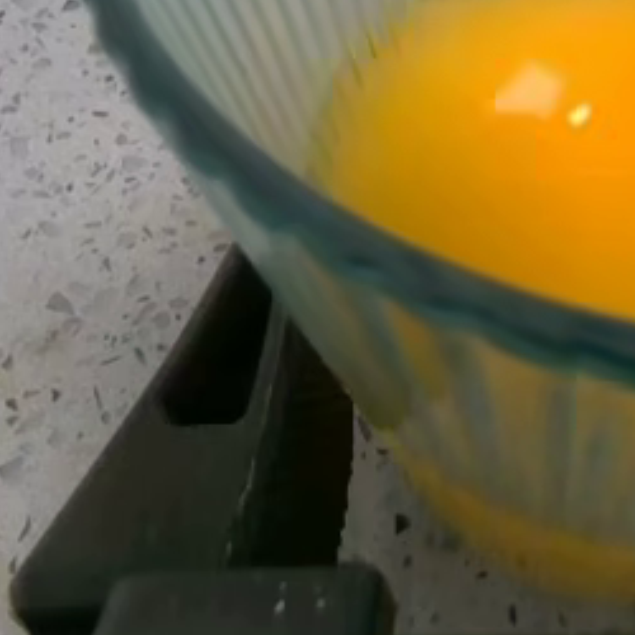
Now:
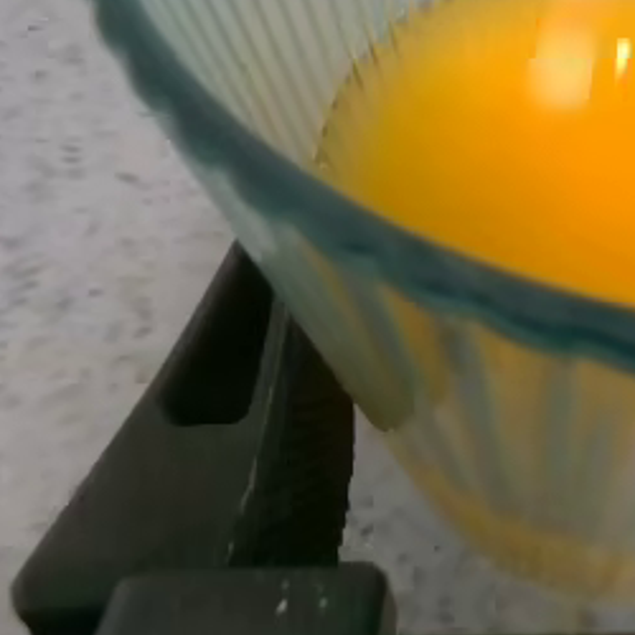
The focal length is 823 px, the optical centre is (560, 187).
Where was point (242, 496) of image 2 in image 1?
on the gripper
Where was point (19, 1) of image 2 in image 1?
out of view
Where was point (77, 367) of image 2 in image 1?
out of view
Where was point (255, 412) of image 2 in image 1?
on the gripper
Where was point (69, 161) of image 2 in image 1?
out of view
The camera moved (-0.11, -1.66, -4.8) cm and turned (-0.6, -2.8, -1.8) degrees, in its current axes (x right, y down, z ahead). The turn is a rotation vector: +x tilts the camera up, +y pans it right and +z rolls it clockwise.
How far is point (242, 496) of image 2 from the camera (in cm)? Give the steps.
Same point in image 1: it moves with the camera, so can't triangulate
Depth by eye ≈ 7.0 cm
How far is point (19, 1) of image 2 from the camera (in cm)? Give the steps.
Same point in image 1: out of view, so can't triangulate
Depth by eye ≈ 25.0 cm
